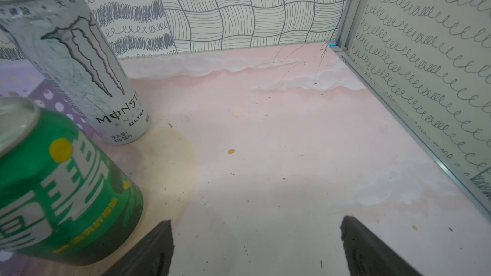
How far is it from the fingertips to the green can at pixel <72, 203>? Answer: 10.7 cm
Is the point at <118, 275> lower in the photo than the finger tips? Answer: yes
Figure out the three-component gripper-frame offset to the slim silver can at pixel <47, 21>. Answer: left 15.1 cm; up 9.2 cm; forward 8.3 cm
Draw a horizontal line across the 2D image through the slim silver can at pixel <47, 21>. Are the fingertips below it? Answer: yes
